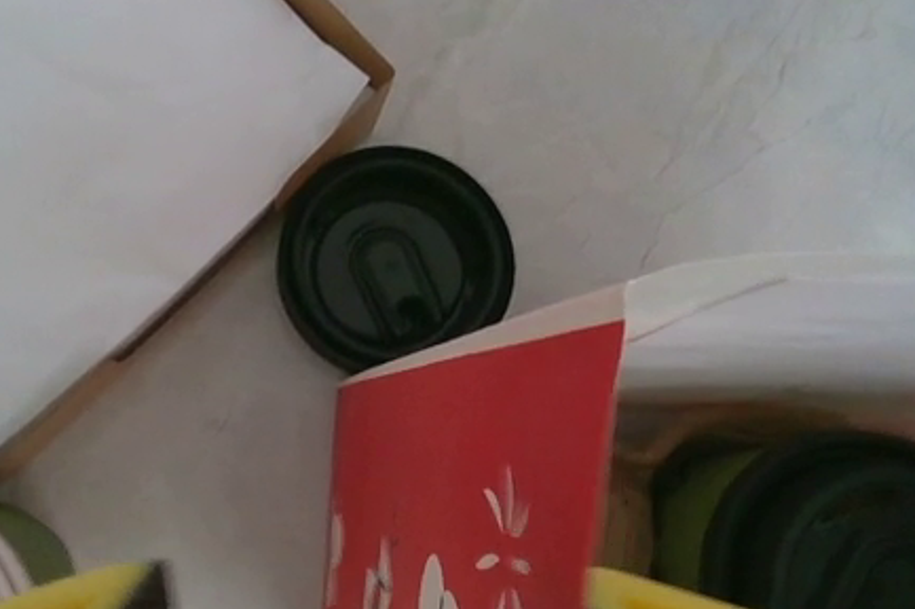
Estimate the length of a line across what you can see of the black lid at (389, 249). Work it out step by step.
True span ≈ 9.0 cm
Edges: (280, 288), (497, 211)
Span in pixels = √((497 − 280)² + (288 − 211)²) = 230 px
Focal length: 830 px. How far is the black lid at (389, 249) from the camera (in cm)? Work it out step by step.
Distance = focal length × true span ÷ span in pixels = 830 × 9.0 ÷ 230 = 32.5 cm
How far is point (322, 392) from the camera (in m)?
0.335
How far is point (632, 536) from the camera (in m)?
0.308
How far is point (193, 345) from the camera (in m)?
0.332
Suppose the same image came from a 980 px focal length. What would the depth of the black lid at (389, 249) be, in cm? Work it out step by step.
Distance = focal length × true span ÷ span in pixels = 980 × 9.0 ÷ 230 = 38.3 cm
